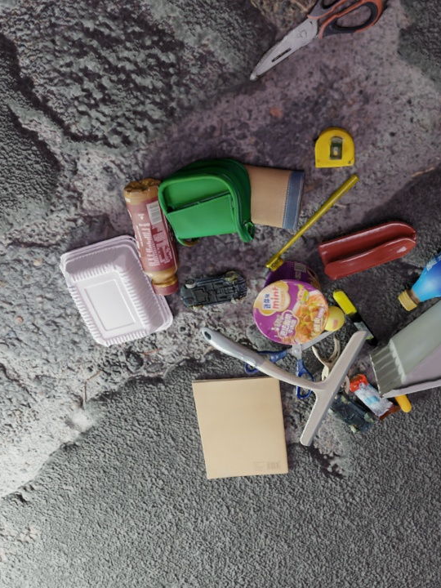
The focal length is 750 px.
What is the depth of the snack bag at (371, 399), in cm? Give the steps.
Opposite edges: (350, 378), (390, 413)
True size across the view ≈ 9.1 cm
Size in pixels = sqrt((390 - 350)^2 + (413 - 378)^2) = 53 px
Depth = focal length * true size / size in pixels = 750 * 9.1 / 53 = 128.8 cm
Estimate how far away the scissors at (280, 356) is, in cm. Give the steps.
Opposite edges: (244, 368), (340, 352)
True size across the view ≈ 16.1 cm
Size in pixels = sqrt((340 - 244)^2 + (368 - 352)^2) = 97 px
Depth = focal length * true size / size in pixels = 750 * 16.1 / 97 = 124.5 cm
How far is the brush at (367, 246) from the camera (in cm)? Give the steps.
Opposite edges: (323, 263), (416, 232)
True size across the view ≈ 14.6 cm
Size in pixels = sqrt((416 - 323)^2 + (263 - 232)^2) = 98 px
Depth = focal length * true size / size in pixels = 750 * 14.6 / 98 = 111.7 cm
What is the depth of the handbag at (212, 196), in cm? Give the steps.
Opposite edges: (158, 200), (251, 200)
True size across the view ≈ 13.3 cm
Size in pixels = 251 - 158 = 93 px
Depth = focal length * true size / size in pixels = 750 * 13.3 / 93 = 107.3 cm
